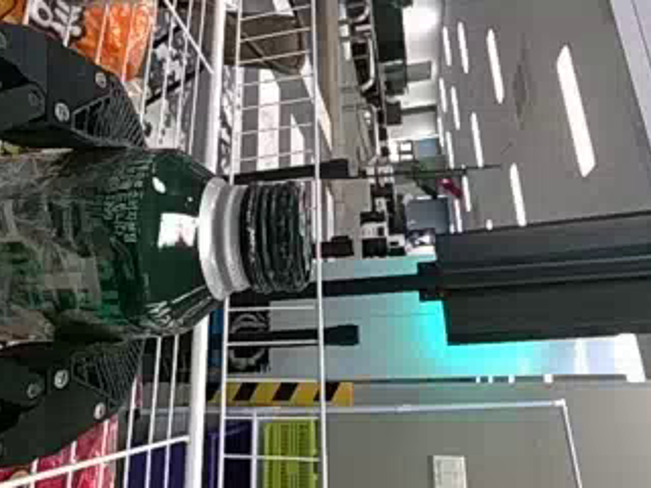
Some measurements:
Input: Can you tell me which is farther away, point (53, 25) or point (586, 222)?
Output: Point (586, 222)
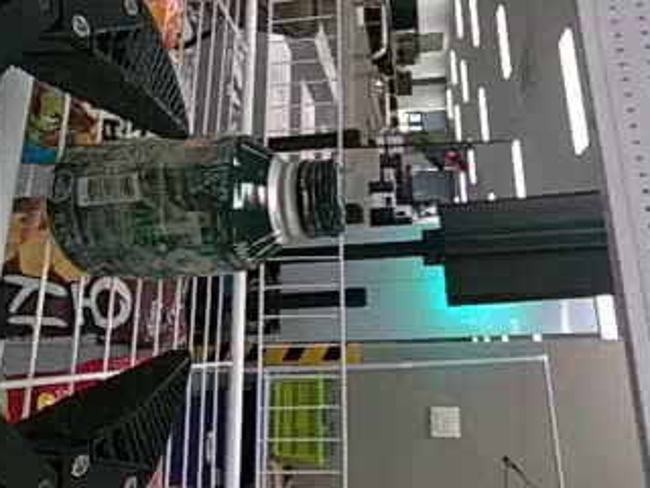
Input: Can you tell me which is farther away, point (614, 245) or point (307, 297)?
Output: Point (307, 297)
